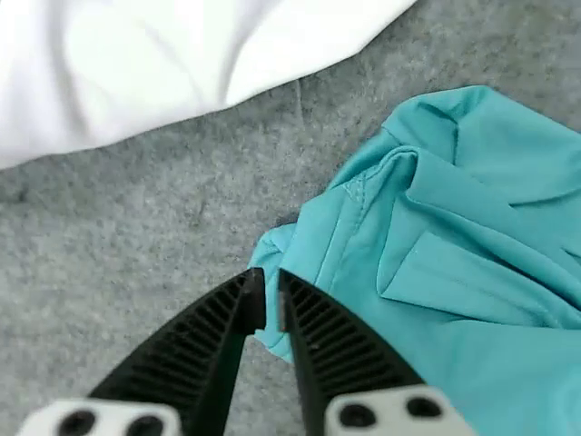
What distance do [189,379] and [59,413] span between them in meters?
0.02

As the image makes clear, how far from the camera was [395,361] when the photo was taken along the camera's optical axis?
89 mm

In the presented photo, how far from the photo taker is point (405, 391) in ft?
0.26

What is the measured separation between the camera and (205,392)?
84 millimetres

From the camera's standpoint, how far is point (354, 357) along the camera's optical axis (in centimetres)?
9.2

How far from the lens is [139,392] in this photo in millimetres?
82

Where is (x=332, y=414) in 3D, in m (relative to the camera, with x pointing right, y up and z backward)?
(0.009, -0.035, -0.073)

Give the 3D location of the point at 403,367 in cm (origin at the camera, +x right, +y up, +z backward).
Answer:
(2.6, -3.3, -8.8)

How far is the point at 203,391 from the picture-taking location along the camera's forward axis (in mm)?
83

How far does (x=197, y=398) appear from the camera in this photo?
0.267ft

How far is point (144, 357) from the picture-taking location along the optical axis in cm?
9.1

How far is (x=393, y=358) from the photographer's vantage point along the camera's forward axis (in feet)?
0.30

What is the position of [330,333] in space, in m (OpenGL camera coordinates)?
(0.012, -0.029, -0.099)
